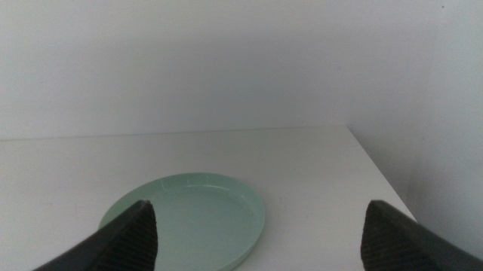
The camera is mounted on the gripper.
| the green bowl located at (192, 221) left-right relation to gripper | left |
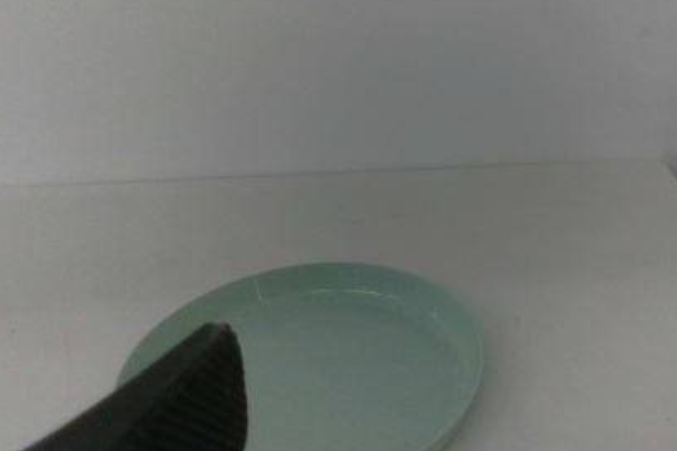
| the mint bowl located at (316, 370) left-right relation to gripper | left |
